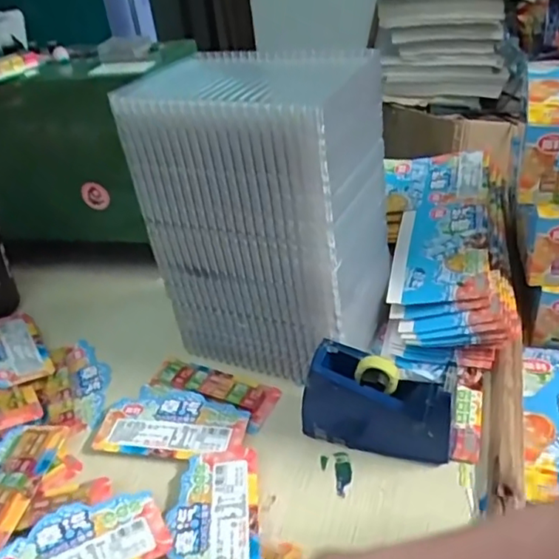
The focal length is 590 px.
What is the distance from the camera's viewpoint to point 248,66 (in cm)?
59.6

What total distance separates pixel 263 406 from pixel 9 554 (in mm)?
253

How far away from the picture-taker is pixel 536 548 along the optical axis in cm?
33.9

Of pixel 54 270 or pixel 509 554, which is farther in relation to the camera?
pixel 54 270

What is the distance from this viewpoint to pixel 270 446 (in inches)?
21.80

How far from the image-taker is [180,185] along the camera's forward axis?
523 millimetres

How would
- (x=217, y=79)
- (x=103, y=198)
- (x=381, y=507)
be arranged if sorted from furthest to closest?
(x=103, y=198), (x=217, y=79), (x=381, y=507)

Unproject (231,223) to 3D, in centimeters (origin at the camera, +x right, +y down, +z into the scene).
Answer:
(-4.2, -5.0, 52.3)

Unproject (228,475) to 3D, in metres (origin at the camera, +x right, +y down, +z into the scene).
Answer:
(-0.046, 0.174, 0.524)

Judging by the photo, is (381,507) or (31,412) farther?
(31,412)

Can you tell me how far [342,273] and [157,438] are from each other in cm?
24.6

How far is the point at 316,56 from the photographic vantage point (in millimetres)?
552

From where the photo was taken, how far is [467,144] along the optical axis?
3.282ft

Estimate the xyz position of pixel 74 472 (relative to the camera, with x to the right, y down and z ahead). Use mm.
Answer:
(-193, 181, 554)

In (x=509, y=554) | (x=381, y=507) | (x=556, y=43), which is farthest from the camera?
(x=556, y=43)

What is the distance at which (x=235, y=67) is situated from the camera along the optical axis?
60.4 cm

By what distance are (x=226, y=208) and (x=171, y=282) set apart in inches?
5.09

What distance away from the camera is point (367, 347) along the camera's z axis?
646 millimetres

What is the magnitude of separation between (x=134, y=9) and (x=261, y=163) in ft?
1.752

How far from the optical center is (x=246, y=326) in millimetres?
594

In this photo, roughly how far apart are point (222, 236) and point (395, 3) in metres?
1.652

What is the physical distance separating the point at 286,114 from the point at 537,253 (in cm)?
33.4

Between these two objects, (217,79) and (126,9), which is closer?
(217,79)
